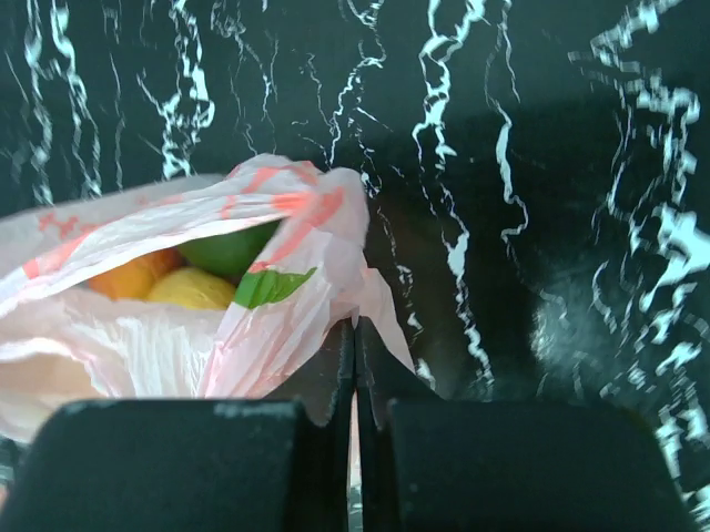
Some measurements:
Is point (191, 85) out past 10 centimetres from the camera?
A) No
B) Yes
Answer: B)
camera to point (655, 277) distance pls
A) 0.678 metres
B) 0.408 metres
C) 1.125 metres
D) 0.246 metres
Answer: D)
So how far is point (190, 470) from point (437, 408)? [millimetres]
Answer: 19 millimetres.
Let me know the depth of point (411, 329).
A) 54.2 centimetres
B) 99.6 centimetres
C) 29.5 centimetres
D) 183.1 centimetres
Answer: C)
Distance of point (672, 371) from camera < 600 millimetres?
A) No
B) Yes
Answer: B)
